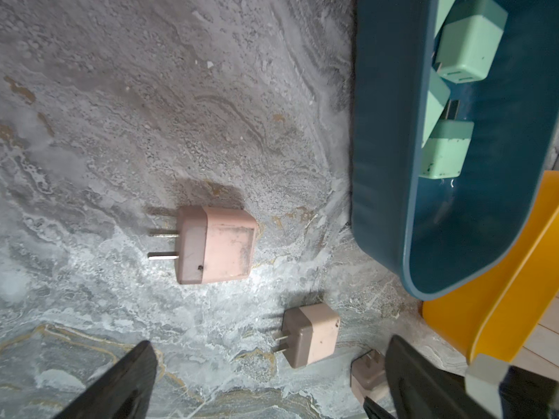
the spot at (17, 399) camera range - 13.2 cm
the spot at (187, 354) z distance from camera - 17.5 cm
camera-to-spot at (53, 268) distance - 12.5 cm
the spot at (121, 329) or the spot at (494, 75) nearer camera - the spot at (121, 329)
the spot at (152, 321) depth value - 15.7 cm
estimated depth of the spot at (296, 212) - 18.6 cm
